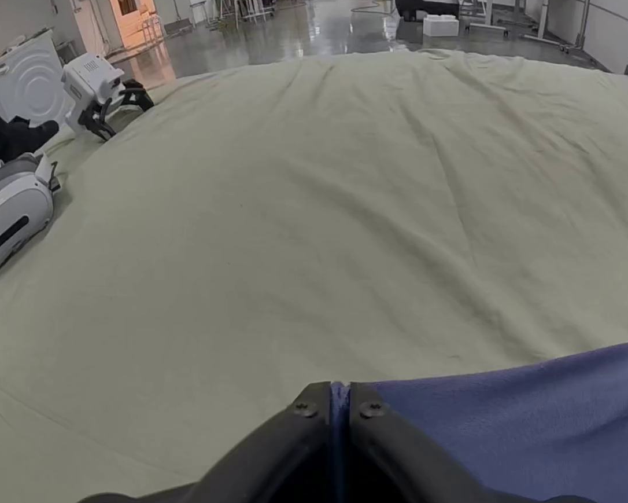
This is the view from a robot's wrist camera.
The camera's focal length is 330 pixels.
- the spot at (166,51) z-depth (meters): 3.88
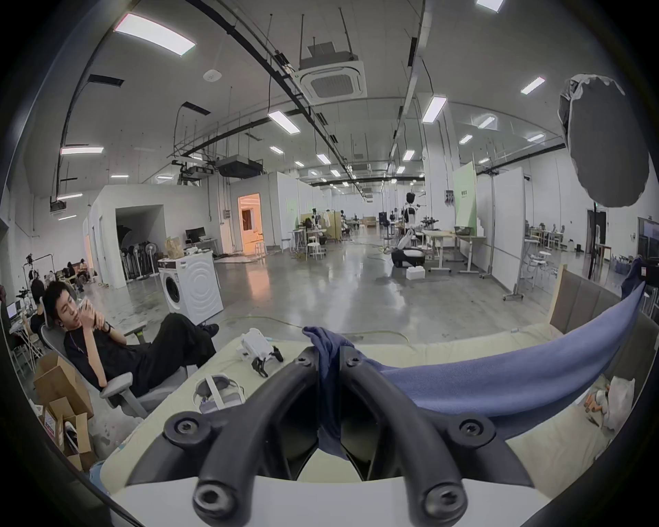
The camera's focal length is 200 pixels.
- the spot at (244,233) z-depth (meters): 6.89
